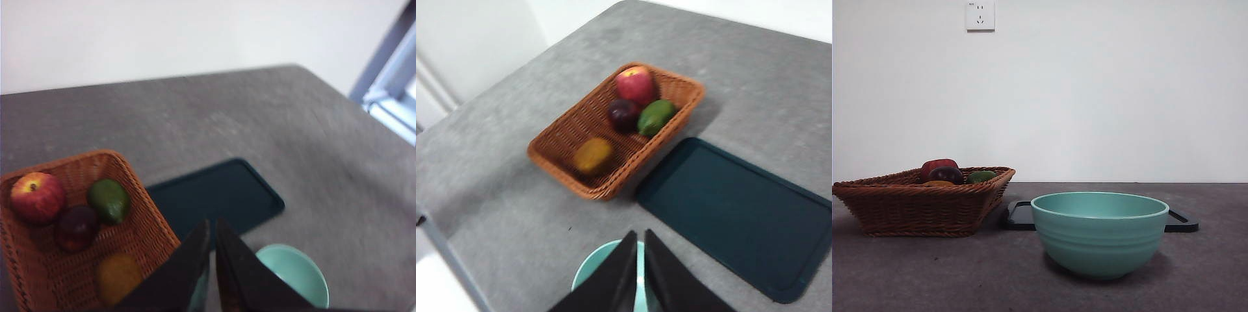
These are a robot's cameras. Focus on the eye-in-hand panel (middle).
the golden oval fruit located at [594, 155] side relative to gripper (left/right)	left
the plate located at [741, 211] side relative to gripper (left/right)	right
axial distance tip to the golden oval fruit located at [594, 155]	14.8 inches
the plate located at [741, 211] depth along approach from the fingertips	11.5 inches
